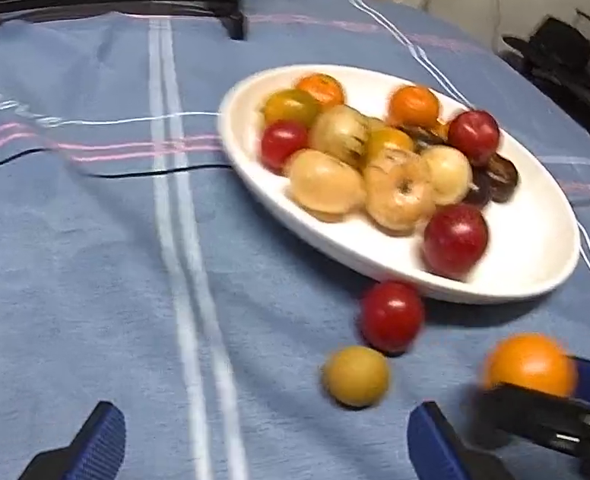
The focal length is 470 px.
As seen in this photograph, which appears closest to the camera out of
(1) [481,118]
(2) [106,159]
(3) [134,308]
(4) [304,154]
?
(3) [134,308]

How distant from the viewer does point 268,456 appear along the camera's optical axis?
0.540 ft

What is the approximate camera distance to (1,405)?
15.0cm

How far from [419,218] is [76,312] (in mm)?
188

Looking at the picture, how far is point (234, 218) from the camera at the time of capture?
0.262 m

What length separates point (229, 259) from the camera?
0.239 meters

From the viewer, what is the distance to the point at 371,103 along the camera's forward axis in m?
0.386

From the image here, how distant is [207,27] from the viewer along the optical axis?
1.701 feet

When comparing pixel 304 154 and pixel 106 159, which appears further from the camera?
pixel 106 159

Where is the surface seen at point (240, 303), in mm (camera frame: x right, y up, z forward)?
(-25, -30, 217)

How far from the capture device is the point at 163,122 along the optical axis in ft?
1.059

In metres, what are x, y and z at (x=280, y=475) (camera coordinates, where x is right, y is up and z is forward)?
(-0.005, -0.088, 0.159)

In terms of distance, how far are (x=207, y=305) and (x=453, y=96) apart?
384 mm

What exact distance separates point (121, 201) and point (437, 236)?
0.174 meters

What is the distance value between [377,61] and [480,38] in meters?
1.064

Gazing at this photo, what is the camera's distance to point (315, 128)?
282 millimetres

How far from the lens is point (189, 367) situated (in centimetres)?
18.4

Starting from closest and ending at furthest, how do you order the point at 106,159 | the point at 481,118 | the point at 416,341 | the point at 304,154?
the point at 416,341 → the point at 304,154 → the point at 106,159 → the point at 481,118

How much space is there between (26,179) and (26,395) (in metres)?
0.136

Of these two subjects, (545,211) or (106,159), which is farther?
(545,211)

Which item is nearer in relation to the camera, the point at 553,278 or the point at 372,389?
the point at 372,389

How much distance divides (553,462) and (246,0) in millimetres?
643

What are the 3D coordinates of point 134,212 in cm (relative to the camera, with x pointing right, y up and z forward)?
(-8.8, 1.6, 24.8)
